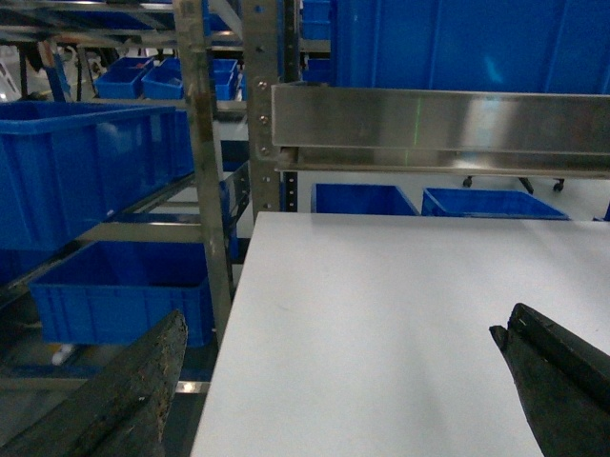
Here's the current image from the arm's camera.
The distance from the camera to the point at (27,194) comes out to 0.50 meters.
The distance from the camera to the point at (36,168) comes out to 0.49 meters.
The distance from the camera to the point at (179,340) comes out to 0.09 meters.
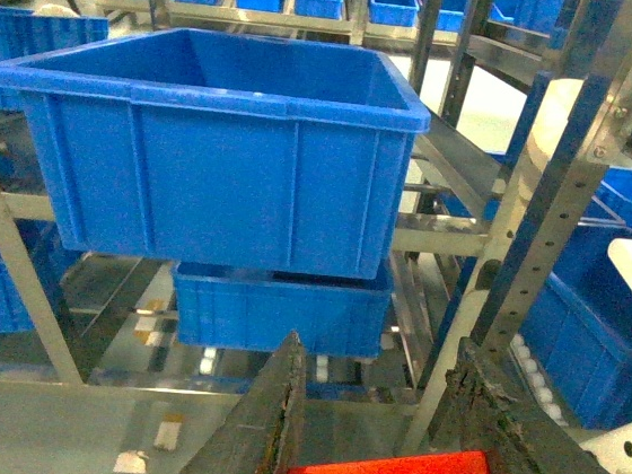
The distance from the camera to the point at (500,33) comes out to 0.95 meters.
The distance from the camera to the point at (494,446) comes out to 0.07 meters.
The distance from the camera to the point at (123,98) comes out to 0.36 meters.
